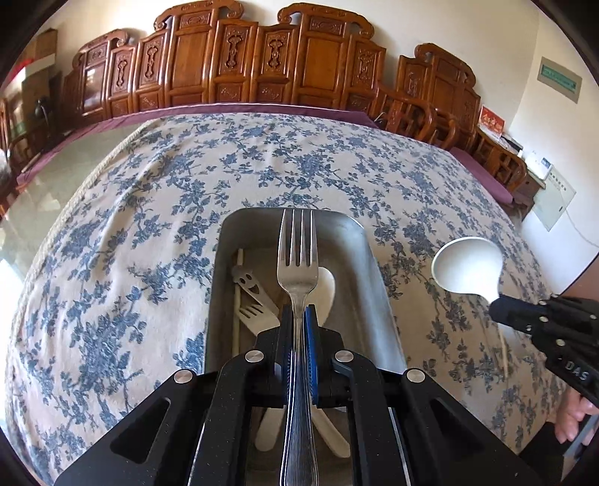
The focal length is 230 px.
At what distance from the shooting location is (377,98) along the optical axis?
39.55 inches

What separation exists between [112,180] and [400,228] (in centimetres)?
47.6

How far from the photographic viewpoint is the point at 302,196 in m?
0.309

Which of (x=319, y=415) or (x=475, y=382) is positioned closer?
(x=319, y=415)

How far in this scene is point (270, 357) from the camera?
8.4cm

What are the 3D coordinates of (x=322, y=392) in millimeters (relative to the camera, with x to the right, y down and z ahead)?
(8, 46, 67)

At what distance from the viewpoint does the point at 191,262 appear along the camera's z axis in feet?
0.707

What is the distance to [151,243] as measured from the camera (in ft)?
0.724

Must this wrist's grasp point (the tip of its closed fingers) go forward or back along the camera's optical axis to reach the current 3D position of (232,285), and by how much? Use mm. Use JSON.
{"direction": "forward", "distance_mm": 68}

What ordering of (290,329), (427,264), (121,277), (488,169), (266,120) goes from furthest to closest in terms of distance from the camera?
(488,169) → (266,120) → (427,264) → (121,277) → (290,329)

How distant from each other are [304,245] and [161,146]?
0.420 m

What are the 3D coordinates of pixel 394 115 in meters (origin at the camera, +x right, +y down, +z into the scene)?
(0.444, -0.647, 0.861)

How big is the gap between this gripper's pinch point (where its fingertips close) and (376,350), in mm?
84

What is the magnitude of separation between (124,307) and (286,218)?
17.5 cm

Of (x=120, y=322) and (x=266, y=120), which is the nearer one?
(x=120, y=322)

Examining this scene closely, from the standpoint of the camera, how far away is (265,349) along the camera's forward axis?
0.089 m

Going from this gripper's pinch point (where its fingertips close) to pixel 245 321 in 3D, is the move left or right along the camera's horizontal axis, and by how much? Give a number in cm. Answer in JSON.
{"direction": "left", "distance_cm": 4.2}

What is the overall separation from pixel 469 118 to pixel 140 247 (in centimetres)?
187.7

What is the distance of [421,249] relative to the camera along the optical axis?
10.90 inches

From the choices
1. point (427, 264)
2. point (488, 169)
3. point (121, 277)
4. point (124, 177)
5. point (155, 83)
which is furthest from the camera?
point (488, 169)

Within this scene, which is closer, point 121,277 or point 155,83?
point 121,277

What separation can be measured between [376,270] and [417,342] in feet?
0.313

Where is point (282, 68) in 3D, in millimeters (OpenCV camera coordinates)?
(-85, -970, 912)

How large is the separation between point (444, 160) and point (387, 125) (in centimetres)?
50.2

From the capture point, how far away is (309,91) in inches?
39.55

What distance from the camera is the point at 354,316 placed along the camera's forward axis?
0.669 feet

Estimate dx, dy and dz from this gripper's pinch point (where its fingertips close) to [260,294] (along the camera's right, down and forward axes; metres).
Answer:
(-0.033, 0.000, 0.066)
